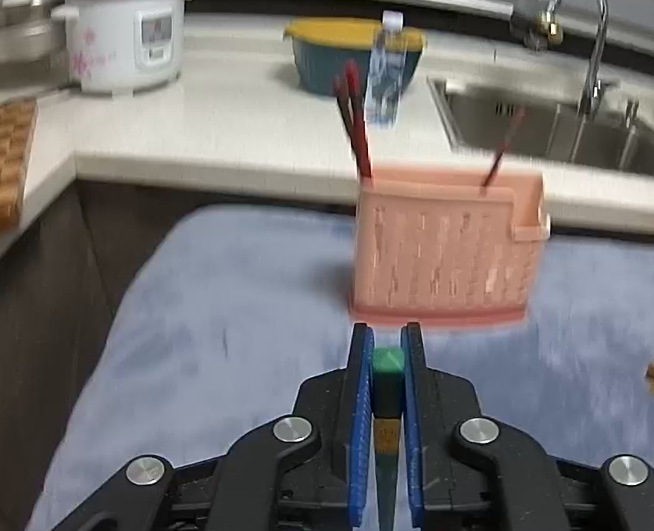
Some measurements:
Seen from the camera, the rice cooker at <123, 33> lies at a depth of seventy-one centimetres.
Relative to the camera, pixel <29, 83> sits at a depth of eighty-three centimetres.
The actual distance between the kitchen counter at <245, 111> and the rice cooker at <123, 33> is close to twenty-seven centimetres.
Between the blue mat at <228, 352> and the kitchen counter at <245, 111>, the lens is nearest to the blue mat.
Between pixel <208, 298> and pixel <129, 406>, the object deeper in the scene is pixel <208, 298>.
From the camera's viewpoint, the farther of pixel <420, 202> and pixel <448, 28> is pixel <448, 28>.
The estimated depth of pixel <353, 175> from the camera is sixty-one centimetres.
